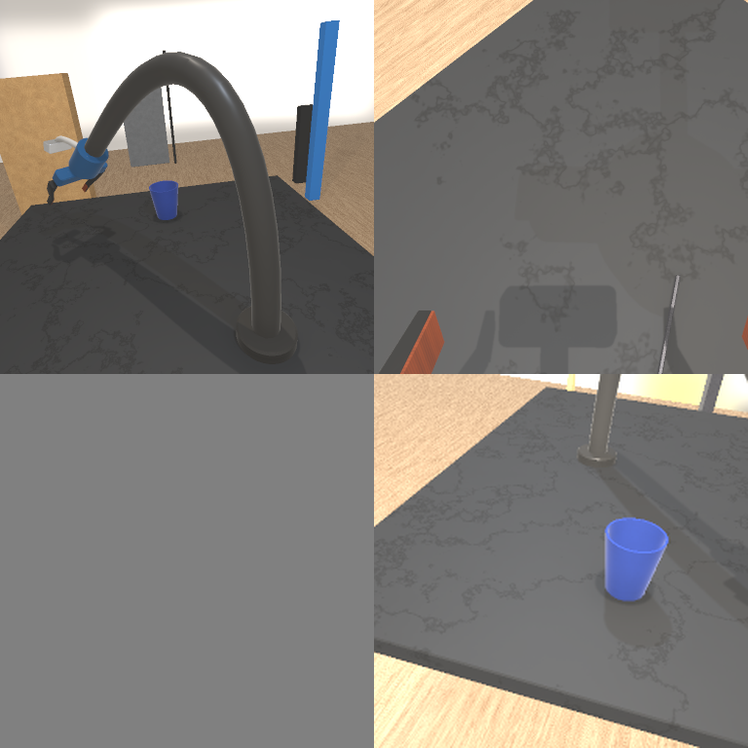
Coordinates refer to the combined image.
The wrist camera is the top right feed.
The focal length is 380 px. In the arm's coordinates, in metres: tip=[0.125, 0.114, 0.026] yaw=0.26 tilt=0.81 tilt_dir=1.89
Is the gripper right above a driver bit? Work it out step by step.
Driver bit: at (665, 343)
Where the gripper would land if it went straight down: (605, 325)
Offset right in the picture ≈ 0.033 m
Offset up in the picture ≈ -0.011 m
Picture right, in the arm's axes = (cos(yaw), sin(yaw)) = (cos(0.26), sin(0.26)) = (0.966, 0.257)
Picture up, in the arm's axes = (-sin(yaw), cos(yaw)) = (-0.257, 0.966)
Move = offset right * picture right + offset up * picture up = 0.033 * (0.966, 0.257) + (-0.011) * (-0.257, 0.966) = (0.035, -0.002) m
Goal = tip + move = (0.125, 0.114) + (0.035, -0.002) = (0.160, 0.112) m
Distance to move = sqrt(0.035^2 + (-0.002)^2) = 0.035 m
Lined up (within 0.02 m)? 0.035 >= 0.02, so no
